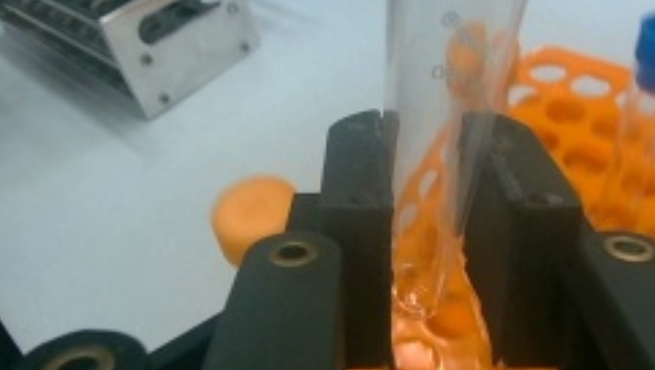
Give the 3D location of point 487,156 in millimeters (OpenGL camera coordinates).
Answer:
(23, 4, -84)

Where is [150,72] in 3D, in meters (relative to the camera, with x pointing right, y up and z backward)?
(-0.111, 0.072, -0.385)

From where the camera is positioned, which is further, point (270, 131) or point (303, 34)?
point (303, 34)

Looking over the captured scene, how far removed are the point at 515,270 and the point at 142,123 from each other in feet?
1.177

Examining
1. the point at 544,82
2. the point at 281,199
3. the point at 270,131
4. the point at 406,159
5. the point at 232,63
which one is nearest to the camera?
the point at 406,159

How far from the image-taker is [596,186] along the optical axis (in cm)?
22.1

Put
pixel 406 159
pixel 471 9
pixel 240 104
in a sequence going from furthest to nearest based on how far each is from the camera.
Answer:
pixel 240 104 → pixel 406 159 → pixel 471 9

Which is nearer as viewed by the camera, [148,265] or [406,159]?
[406,159]

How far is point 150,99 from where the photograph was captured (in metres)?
0.393

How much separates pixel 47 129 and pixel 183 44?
0.113 m

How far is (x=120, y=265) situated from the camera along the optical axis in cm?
31.6

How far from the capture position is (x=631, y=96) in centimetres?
17.3

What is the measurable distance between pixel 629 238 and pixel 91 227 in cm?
31.7

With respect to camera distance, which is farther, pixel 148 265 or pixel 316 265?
pixel 148 265

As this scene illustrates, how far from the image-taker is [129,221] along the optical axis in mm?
337

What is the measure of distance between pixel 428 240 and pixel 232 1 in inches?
13.78

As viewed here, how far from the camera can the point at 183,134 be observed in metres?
0.383

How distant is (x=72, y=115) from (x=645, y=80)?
1.227ft

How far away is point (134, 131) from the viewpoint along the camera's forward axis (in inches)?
15.57

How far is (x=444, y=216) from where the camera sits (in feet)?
0.290

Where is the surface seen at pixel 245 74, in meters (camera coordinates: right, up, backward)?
(-0.056, 0.077, -0.417)

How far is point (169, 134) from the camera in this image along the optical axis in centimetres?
38.6
